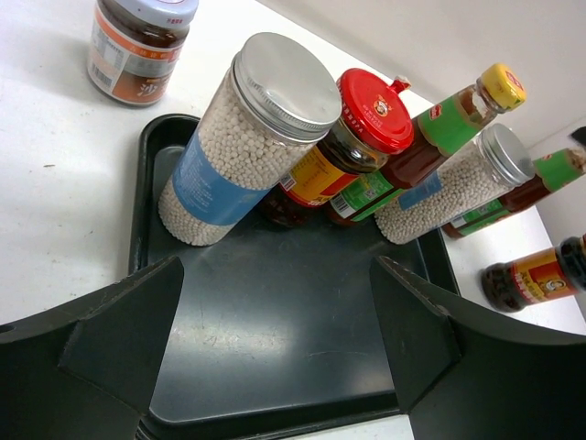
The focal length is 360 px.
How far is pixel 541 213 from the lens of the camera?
75.9cm

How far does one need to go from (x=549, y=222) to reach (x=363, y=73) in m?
0.714

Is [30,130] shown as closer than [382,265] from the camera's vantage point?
No

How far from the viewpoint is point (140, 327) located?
0.359ft

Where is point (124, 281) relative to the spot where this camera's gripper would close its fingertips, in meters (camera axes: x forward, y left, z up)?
(-0.037, 0.046, -0.001)

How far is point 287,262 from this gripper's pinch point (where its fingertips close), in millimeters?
164

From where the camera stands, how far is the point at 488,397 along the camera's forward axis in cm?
6.4

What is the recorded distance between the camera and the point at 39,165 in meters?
0.236

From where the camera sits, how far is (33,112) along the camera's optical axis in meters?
0.249

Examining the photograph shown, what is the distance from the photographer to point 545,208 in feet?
2.475

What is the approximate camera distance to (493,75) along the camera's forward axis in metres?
0.234

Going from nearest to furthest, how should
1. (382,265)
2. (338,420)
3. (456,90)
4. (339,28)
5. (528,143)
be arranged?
(382,265) → (338,420) → (339,28) → (456,90) → (528,143)

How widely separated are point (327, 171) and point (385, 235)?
0.169 metres

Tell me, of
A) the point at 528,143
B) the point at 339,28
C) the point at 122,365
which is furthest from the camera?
the point at 528,143

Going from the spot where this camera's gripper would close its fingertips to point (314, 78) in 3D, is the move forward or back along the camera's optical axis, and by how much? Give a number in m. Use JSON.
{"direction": "forward", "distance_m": 0.032}

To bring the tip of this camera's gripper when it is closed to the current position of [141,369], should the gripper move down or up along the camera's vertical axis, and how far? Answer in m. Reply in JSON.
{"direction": "down", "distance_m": 0.028}

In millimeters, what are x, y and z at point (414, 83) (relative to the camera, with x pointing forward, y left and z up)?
(643, -232, 256)

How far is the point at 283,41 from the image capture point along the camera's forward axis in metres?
0.179

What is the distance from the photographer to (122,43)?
242mm

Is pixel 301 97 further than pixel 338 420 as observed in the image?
No

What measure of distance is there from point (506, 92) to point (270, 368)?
0.250 m

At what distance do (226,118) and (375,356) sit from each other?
25.1 cm

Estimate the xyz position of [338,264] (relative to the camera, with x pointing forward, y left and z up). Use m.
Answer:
(0.345, -0.050, -0.038)

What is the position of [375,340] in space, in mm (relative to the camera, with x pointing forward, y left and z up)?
(330, -83, -107)

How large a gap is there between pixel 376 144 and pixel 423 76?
1.612 ft

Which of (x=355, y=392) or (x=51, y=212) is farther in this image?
(x=355, y=392)

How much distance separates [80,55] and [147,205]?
0.483 ft
